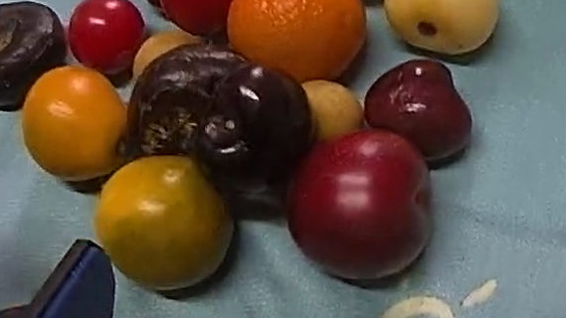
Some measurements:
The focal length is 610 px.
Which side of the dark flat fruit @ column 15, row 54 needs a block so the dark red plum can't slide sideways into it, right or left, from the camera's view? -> right
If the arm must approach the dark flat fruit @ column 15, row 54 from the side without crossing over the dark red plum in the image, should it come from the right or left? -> left
